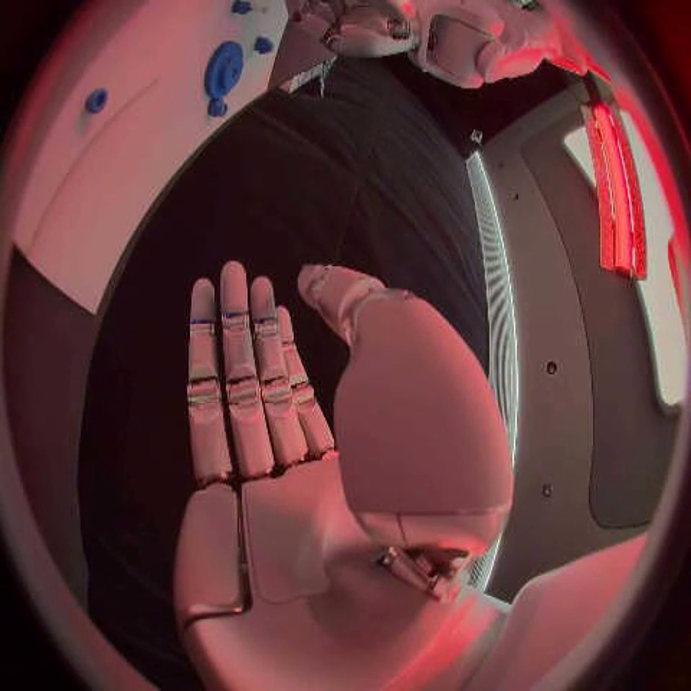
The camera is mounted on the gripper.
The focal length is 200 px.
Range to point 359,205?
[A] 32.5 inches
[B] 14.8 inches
A
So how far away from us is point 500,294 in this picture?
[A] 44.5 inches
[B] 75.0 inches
A
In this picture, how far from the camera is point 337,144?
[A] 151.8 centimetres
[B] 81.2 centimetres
B
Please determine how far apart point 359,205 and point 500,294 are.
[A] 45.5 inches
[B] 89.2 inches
A
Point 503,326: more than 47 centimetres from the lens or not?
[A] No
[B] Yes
B
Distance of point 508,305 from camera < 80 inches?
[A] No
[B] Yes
B
